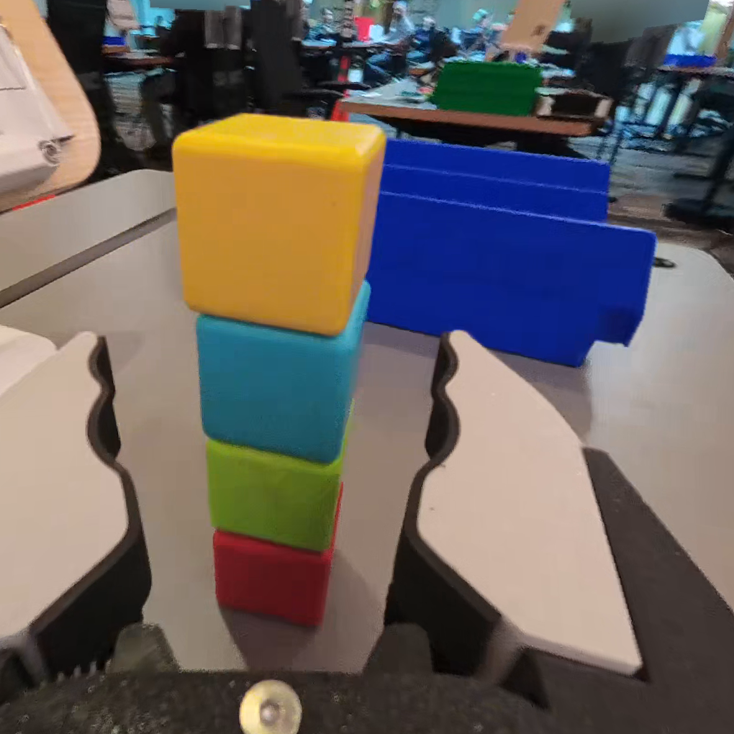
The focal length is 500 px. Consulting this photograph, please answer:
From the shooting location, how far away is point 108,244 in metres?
0.471

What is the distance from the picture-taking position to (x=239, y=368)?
0.418 feet

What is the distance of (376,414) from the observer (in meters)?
0.303

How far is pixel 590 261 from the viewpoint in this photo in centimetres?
32.9

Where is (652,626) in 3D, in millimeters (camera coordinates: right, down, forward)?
(33, 31, 67)

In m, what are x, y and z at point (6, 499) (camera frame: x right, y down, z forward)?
(-0.055, 0.020, 0.068)

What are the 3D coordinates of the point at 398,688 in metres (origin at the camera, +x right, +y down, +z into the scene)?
(0.003, 0.033, 0.052)

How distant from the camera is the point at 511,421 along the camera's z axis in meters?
0.099

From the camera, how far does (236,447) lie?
144mm

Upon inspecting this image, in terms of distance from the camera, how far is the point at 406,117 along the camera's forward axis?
1625 millimetres

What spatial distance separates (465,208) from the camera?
325mm

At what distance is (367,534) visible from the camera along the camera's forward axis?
0.229 meters
